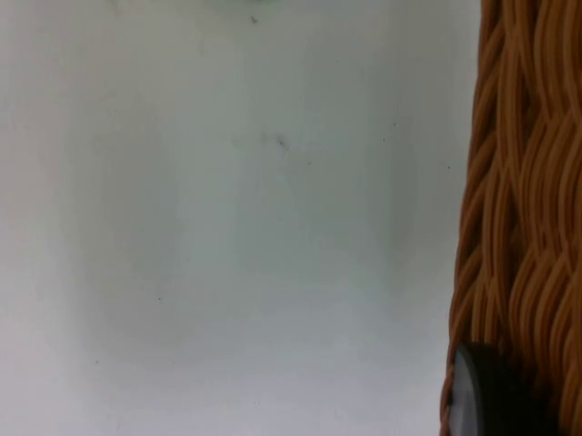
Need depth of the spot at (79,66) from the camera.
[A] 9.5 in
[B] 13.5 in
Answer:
A
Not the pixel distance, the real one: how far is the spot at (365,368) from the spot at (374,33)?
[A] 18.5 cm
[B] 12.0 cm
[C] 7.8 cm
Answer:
A
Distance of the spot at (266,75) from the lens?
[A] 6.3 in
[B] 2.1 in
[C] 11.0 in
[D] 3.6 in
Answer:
C
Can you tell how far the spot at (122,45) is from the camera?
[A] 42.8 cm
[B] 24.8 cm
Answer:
B
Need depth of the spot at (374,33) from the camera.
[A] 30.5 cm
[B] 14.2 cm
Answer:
A
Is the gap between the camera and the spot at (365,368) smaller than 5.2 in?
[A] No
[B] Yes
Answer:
A
